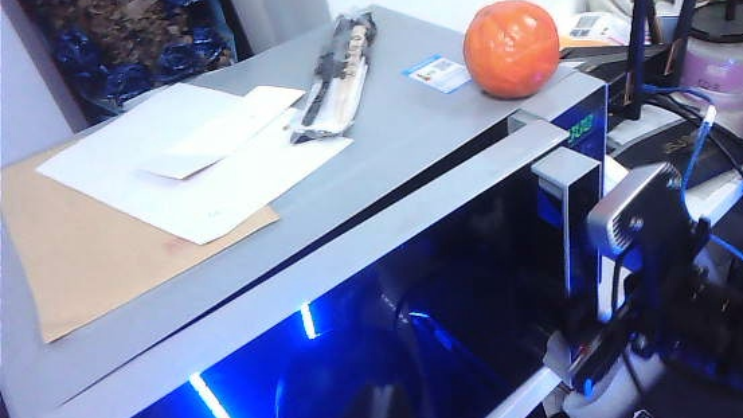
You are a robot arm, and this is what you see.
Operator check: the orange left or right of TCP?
Looks like right.
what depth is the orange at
Somewhere near 450 mm.
